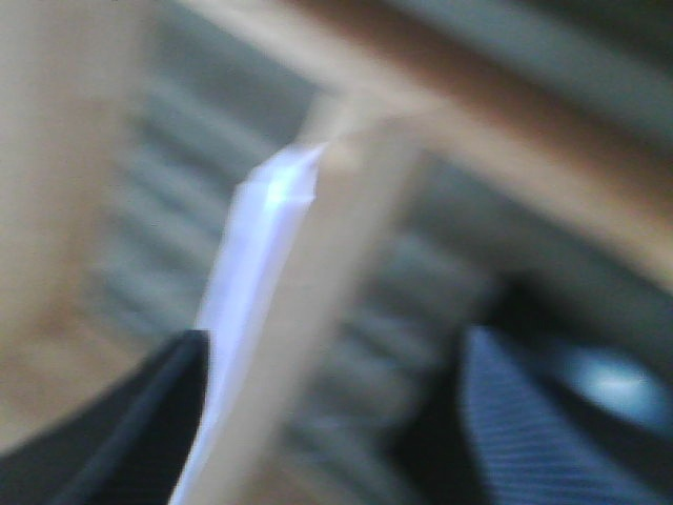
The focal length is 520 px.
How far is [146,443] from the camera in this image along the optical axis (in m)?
0.089

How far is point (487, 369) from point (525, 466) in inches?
0.81

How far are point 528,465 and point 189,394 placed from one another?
67 mm

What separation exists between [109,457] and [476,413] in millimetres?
76

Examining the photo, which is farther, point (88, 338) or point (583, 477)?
point (88, 338)

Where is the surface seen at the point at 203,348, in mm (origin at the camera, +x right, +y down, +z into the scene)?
(-32, 27, 126)

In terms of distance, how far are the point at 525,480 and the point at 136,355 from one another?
0.722m

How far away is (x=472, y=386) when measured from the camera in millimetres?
119

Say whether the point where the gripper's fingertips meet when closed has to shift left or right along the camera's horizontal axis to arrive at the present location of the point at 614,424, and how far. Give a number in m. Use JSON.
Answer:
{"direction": "right", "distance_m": 0.043}

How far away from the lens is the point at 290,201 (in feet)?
0.806

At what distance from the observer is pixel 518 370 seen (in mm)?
97

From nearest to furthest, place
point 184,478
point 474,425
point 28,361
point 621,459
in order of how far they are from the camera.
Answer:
point 621,459 < point 474,425 < point 184,478 < point 28,361

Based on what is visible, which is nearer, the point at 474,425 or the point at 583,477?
the point at 583,477

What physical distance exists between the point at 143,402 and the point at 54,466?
0.073 feet

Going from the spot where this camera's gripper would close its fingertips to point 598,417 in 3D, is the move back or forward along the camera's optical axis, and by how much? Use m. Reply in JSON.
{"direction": "back", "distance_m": 0.037}

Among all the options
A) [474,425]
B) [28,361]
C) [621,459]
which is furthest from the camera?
[28,361]

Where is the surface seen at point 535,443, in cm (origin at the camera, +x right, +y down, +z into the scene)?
(3.4, 3.5, 8.9)

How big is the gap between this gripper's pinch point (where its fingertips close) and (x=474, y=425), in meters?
0.033

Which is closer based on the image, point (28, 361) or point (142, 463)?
point (142, 463)

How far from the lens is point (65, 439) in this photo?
0.073 meters

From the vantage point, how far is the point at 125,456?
0.260 ft

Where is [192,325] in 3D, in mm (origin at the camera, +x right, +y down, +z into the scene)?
(-195, 122, 718)

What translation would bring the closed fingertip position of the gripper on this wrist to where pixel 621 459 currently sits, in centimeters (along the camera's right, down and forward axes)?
(3.8, 0.0, -4.9)

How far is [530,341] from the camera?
54.7 centimetres

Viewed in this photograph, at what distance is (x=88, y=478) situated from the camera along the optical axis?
2.63 inches

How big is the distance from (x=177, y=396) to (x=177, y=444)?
0.011 meters

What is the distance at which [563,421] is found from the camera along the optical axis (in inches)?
3.20
